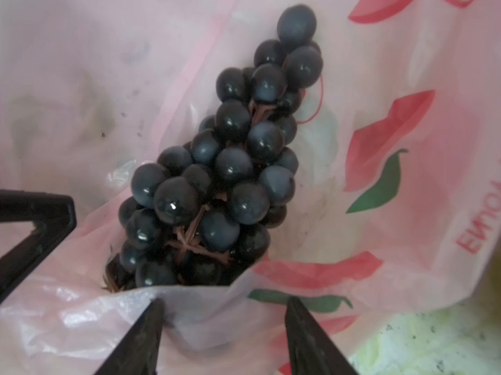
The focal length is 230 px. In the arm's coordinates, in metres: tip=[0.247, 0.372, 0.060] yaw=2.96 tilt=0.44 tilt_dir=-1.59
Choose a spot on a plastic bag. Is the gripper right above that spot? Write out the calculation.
Plastic bag: at (49, 94)
Where the gripper would land: (228, 263)
Gap right in the picture ~ -0.114 m
Gap up in the picture ~ 0.101 m
Picture right, in the arm's axes = (cos(yaw), sin(yaw)) = (cos(2.96), sin(2.96)) = (-0.984, 0.181)
Picture up, in the arm's axes = (-sin(yaw), cos(yaw)) = (-0.181, -0.984)
Move = gap right * picture right + gap up * picture up = -0.114 * (-0.984, 0.181) + 0.101 * (-0.181, -0.984) = (0.094, -0.120) m
Goal = tip + move = (0.247, 0.372) + (0.094, -0.120) = (0.341, 0.252) m
Length of the move = sqrt(0.094**2 + (-0.120)**2) = 0.152 m
Lined up (within 0.02 m)? 0.152 >= 0.02, so no
